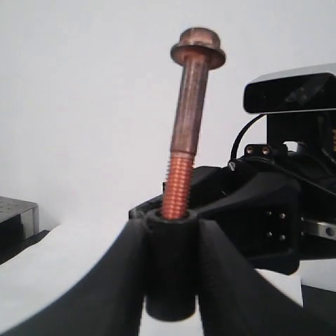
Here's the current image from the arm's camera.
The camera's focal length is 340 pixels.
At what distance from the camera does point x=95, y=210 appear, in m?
0.802m
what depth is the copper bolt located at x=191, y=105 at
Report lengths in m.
0.108m
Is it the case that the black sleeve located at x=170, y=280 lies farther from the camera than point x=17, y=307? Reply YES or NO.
NO
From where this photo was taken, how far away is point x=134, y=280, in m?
0.090m
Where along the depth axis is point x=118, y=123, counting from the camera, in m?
0.730m
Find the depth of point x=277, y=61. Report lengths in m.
0.614m
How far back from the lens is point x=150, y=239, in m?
0.107m
